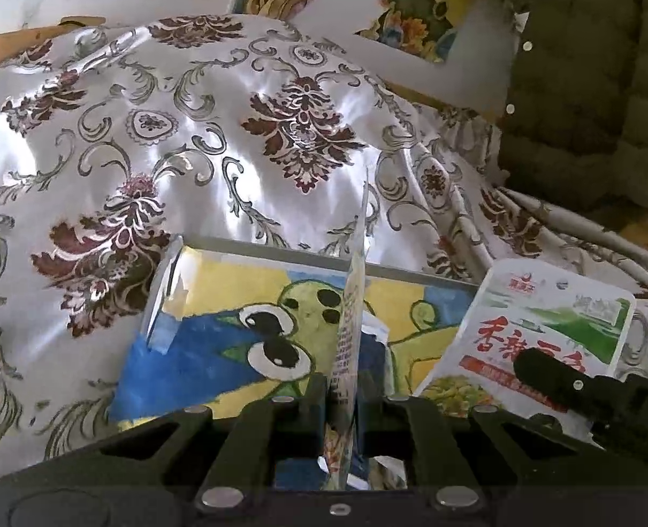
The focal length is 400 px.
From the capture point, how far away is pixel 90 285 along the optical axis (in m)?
0.304

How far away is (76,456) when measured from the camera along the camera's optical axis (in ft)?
0.203

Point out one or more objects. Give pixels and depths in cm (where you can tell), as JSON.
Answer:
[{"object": "thin snack packet", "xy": [352, 323]}, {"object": "floral satin cloth", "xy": [176, 130], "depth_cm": 43.2}, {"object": "tray", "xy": [283, 256], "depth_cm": 41.9}, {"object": "olive padded jacket", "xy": [604, 93], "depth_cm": 53.6}]

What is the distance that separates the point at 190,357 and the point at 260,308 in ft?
0.301

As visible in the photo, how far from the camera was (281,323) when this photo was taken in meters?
0.375

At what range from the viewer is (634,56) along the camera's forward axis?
1.554ft

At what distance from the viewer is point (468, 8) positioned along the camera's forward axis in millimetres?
823

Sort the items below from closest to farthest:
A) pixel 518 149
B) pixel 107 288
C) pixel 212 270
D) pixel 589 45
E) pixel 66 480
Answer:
pixel 66 480 < pixel 107 288 < pixel 212 270 < pixel 589 45 < pixel 518 149

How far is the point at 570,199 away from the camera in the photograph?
2.043 feet

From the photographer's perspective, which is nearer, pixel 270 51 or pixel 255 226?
pixel 255 226

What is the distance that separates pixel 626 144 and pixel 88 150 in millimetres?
781

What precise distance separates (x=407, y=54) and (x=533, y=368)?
0.922 m

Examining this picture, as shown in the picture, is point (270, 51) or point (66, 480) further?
point (270, 51)

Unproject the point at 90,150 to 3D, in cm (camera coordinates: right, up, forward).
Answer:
(-26.8, 13.2, 39.0)

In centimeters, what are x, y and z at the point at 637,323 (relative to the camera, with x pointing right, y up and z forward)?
(40.6, -7.3, 39.9)

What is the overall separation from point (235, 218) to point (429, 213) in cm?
24.8

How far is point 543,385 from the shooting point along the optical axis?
0.174m

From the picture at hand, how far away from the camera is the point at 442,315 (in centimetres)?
44.6
